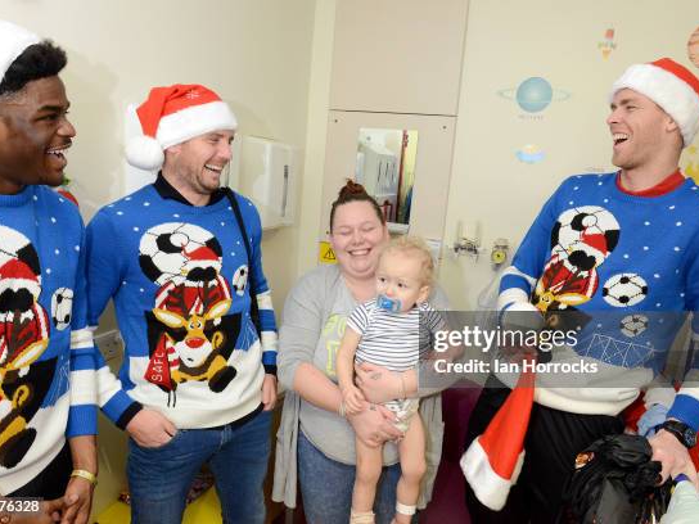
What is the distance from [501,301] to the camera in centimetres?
161

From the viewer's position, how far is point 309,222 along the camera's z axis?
315cm

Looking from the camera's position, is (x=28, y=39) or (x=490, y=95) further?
(x=490, y=95)

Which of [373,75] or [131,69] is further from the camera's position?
[373,75]

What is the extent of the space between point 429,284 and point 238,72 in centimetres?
146

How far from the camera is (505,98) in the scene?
258cm

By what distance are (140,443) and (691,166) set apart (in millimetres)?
2547

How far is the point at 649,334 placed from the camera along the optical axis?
1.44 m

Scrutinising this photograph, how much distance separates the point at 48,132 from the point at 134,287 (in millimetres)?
522

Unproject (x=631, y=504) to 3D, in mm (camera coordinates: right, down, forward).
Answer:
(684, 587, 1188)

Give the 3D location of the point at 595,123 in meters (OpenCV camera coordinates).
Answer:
(1.21, -0.68, 2.42)

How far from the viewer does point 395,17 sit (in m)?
2.75

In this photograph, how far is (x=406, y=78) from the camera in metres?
2.75

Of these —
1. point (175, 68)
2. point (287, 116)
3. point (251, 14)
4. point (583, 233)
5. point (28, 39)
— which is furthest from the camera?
point (287, 116)

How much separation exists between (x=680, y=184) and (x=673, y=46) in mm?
1213

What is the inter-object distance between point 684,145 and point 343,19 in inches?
79.8

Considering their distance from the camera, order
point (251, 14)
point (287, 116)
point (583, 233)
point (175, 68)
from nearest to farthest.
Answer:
point (583, 233), point (175, 68), point (251, 14), point (287, 116)

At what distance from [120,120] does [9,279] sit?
92 cm

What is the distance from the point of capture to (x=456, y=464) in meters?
2.24

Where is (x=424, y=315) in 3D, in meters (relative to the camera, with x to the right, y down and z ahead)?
(0.25, 0.18, 1.65)

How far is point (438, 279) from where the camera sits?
2.85 metres

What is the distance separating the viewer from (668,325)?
1442 mm

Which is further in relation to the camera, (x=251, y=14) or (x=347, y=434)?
(x=251, y=14)
